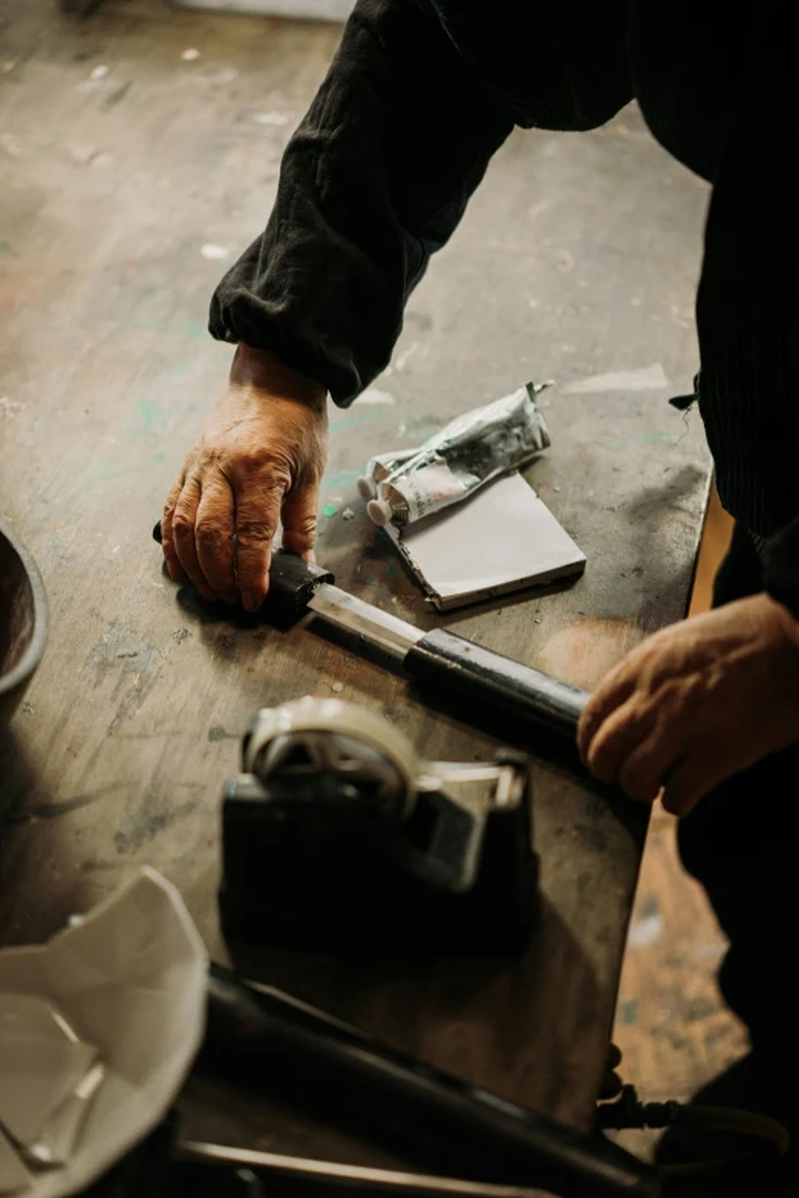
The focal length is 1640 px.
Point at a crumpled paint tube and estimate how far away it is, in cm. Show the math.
Pixel: (463, 458)
Opposite edges: (371, 517), (550, 384)
Apparent size = sqrt((550 - 371)**2 + (517 - 384)**2) = 223 px
Actual size ~ 12.7 cm
Depth = focal length * actual size / apparent size = 1640 * 12.7 / 223 = 93.4 cm
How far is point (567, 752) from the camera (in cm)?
79.2
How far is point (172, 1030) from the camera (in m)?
0.677
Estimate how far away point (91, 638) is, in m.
0.857
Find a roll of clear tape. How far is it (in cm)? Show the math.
Pixel: (335, 750)
Opposite edges: (251, 725), (420, 774)
Apparent size = sqrt((420 - 251)**2 + (774 - 725)**2) = 176 px
Actual size ~ 7.4 cm
Depth = focal length * actual size / apparent size = 1640 * 7.4 / 176 = 69.0 cm
